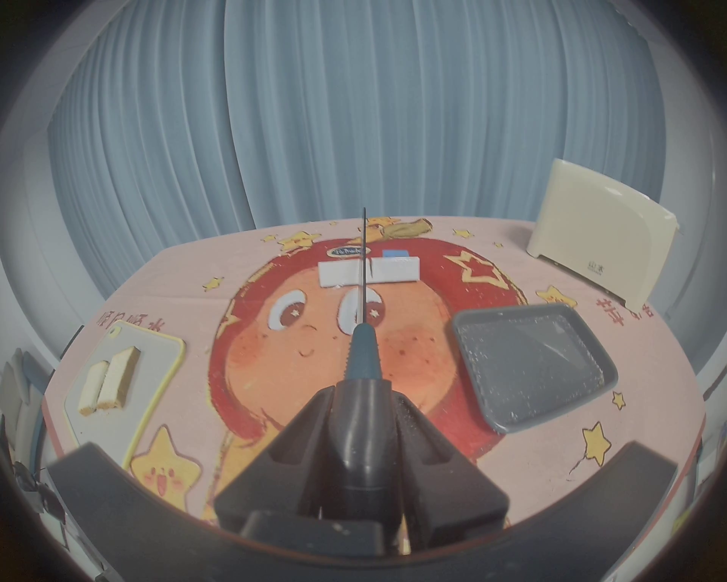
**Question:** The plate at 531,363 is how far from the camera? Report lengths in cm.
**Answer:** 12.8

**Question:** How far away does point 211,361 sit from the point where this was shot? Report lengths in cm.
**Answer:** 15.5

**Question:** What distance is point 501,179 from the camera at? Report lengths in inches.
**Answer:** 28.8

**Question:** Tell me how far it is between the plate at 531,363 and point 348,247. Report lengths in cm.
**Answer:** 28.0

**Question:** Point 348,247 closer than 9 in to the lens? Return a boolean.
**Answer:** False

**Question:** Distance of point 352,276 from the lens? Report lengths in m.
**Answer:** 0.227

